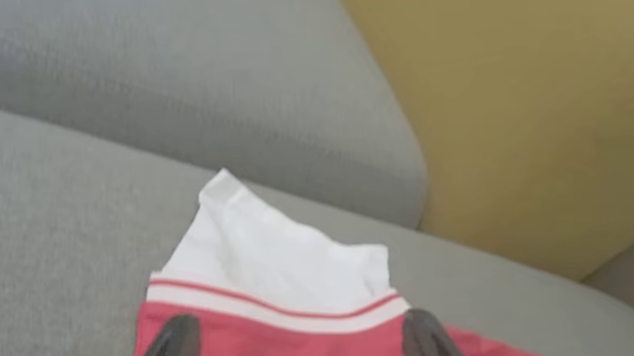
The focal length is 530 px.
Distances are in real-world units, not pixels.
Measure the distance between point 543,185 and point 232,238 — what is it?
0.462m

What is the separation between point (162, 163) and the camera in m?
0.349

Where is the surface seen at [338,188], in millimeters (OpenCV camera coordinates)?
(23, 12, 583)

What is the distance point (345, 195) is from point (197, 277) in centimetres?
34.8

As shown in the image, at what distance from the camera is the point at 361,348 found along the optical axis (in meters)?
0.279

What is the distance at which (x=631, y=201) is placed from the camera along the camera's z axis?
685 mm

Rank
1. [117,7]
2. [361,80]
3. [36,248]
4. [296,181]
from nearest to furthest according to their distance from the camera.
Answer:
[36,248] → [117,7] → [296,181] → [361,80]

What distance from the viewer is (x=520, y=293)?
470 mm

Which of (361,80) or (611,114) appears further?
(361,80)

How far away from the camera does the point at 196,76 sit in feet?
1.640

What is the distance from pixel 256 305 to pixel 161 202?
0.301ft

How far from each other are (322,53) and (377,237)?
1.042 ft

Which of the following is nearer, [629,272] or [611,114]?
[611,114]

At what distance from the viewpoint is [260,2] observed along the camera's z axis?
65.9 centimetres

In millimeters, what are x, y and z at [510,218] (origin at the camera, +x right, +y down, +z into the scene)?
(241, 52, 670)

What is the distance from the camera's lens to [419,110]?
0.799 meters

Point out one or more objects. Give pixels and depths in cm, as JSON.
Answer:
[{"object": "yellow cushion", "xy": [555, 66], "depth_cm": 64.4}]

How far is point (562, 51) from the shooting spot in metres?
0.644
